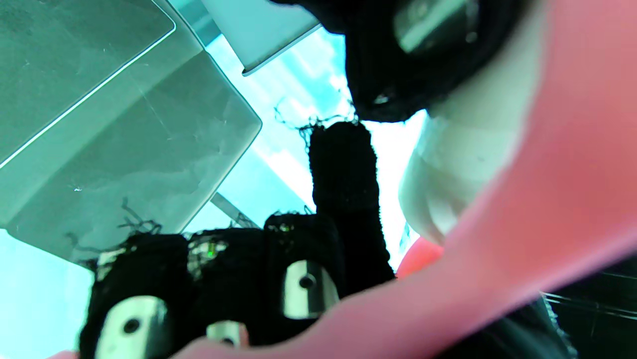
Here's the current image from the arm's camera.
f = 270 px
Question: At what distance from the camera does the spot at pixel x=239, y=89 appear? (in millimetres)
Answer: 514

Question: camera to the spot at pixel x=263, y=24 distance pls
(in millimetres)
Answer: 319

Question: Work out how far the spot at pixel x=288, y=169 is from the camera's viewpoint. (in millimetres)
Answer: 577

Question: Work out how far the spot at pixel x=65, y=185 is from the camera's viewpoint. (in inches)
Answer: 14

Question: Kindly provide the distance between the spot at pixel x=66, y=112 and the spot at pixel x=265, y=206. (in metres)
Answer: 0.32

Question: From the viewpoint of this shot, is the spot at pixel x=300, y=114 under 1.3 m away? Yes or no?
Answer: yes

